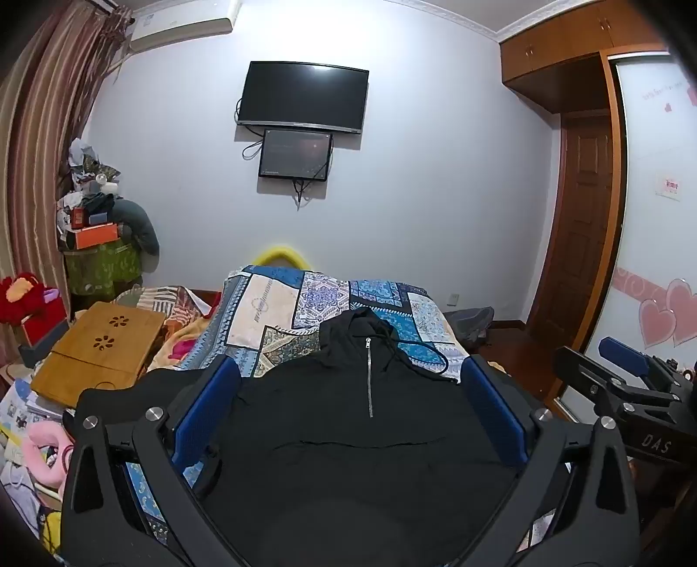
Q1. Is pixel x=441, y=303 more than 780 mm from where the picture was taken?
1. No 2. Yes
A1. 2

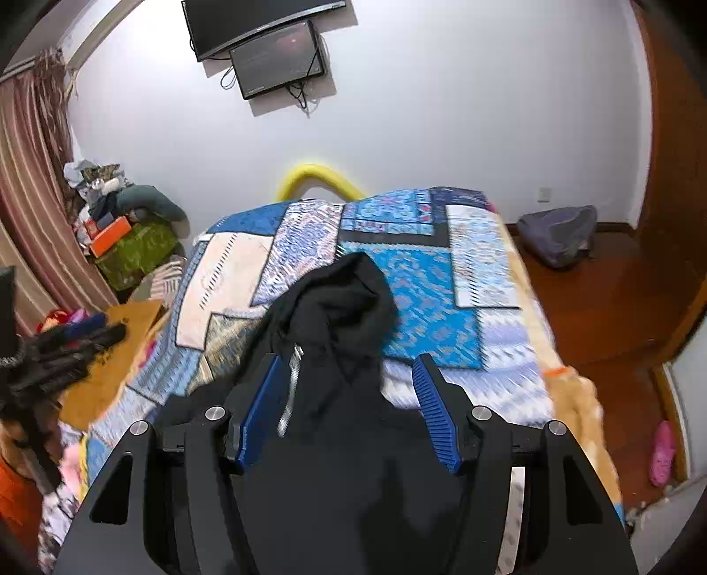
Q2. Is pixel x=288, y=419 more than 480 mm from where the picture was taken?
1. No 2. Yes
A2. 1

